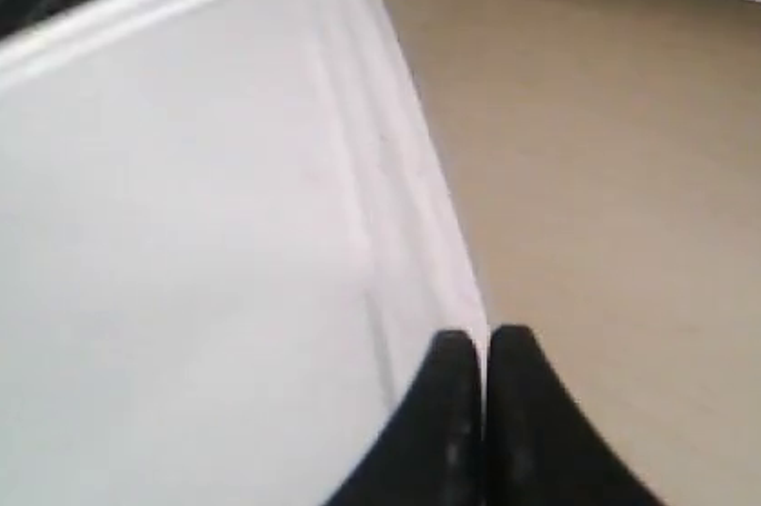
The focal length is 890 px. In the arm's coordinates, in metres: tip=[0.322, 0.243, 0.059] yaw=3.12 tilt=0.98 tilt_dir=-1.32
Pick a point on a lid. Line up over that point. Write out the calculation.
Lid: at (140, 305)
Spot straight below the gripper: (608, 504)
Offset right in the picture ≈ -0.110 m
Offset up in the picture ≈ 0.050 m
Picture right, in the arm's axes = (cos(yaw), sin(yaw)) = (cos(3.12), sin(3.12)) = (-1.000, 0.022)
Picture up, in the arm's axes = (-sin(yaw), cos(yaw)) = (-0.022, -1.000)
Move = offset right × picture right + offset up × picture up = -0.110 × (-1.000, 0.022) + 0.050 × (-0.022, -1.000) = (0.109, -0.052) m
New position = tip + move = (0.322, 0.243) + (0.109, -0.052) = (0.431, 0.191) m
Distance to move = √(0.109² + (-0.052)²) = 0.121 m
Already lined up (within 0.02 m)? 0.121 ≥ 0.02, so no
